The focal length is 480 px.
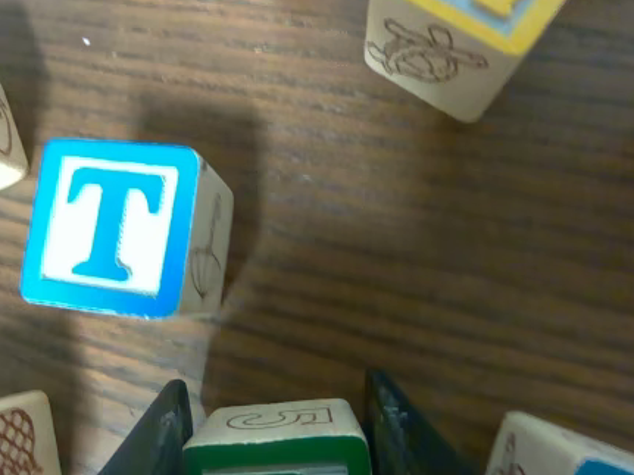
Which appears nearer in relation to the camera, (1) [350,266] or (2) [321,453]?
(2) [321,453]

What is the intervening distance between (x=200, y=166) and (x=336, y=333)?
0.156 ft

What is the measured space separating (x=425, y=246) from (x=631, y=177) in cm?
4.5

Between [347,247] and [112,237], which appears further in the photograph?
[347,247]

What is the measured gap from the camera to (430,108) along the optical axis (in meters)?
0.11

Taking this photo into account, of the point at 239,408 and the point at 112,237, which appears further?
the point at 239,408

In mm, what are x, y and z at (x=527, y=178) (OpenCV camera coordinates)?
(45, -13, 110)

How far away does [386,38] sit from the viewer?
99 millimetres

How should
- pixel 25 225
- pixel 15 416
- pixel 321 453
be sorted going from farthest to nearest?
pixel 25 225, pixel 15 416, pixel 321 453

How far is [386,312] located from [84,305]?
6.2 cm

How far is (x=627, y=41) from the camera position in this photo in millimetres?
114

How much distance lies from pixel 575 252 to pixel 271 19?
0.287 feet

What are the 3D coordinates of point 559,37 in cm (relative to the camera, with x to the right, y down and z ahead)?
(5.4, -4.5, 11.4)

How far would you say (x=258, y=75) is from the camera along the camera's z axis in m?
0.12

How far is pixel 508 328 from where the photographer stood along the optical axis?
10.5 centimetres

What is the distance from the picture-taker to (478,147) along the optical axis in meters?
0.11

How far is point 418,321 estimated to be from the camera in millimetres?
106

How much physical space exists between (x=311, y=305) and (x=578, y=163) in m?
0.07

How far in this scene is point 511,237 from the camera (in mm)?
108

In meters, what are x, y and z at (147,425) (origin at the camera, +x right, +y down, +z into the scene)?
(-0.027, 0.030, 0.072)

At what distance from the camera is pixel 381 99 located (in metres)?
0.11

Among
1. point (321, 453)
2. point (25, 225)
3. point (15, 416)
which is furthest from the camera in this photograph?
point (25, 225)

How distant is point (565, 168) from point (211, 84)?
0.08 metres
